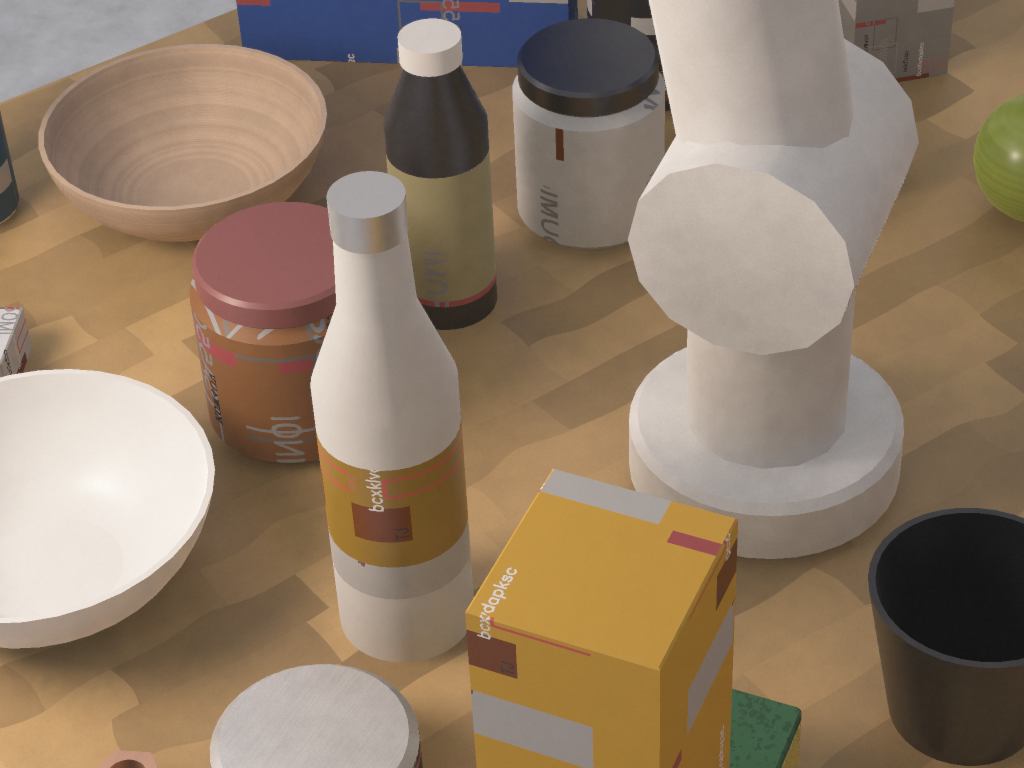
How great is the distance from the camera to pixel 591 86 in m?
1.160

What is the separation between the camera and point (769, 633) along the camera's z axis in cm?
101.4

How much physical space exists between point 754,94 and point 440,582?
0.805 ft

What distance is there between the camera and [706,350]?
101.6 centimetres

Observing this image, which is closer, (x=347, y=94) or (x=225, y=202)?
(x=225, y=202)

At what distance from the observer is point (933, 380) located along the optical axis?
113.4cm

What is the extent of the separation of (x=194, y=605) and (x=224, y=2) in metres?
1.960

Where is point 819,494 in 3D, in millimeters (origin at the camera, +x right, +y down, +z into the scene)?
(136, 49, 1028)

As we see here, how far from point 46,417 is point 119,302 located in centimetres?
13.2

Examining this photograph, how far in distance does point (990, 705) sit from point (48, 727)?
39.4 cm

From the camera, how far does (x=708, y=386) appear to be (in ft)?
3.373

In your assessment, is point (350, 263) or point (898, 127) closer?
point (350, 263)

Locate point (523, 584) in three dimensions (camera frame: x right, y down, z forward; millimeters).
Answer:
(4, 65, 752)

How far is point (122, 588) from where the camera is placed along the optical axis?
0.973m

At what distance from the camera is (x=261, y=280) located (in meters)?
1.054

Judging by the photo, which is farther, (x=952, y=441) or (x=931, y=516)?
(x=952, y=441)

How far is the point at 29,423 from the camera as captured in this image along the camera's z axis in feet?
3.564

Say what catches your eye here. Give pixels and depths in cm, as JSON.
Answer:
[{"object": "jar", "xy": [586, 130], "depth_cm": 116.6}, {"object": "bottle", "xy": [443, 175], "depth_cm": 111.4}]
